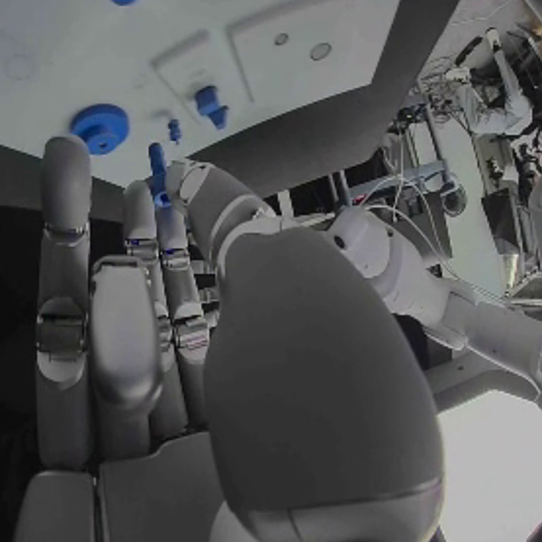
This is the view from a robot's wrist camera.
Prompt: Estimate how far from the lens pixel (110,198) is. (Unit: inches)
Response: 15.7

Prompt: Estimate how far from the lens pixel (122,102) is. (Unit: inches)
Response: 8.2

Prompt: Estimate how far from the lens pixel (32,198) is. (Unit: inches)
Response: 10.7

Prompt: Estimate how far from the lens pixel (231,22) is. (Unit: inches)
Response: 6.9

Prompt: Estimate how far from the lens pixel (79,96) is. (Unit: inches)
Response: 6.8

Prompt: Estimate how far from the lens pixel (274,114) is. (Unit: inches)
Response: 13.3

